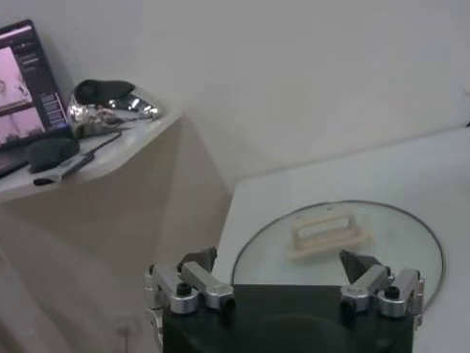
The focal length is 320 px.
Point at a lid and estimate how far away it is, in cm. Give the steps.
Position in the image: (290, 254)
Edge pixels: (253, 237), (443, 258)
Size in pixels = sqrt((443 - 253)^2 + (258 - 237)^2) = 191 px
Actual size ≈ 27.8 cm
Depth = focal length * actual size / size in pixels = 320 * 27.8 / 191 = 46.6 cm
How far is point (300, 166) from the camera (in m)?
0.749
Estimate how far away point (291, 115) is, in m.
0.709
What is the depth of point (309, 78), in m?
0.674
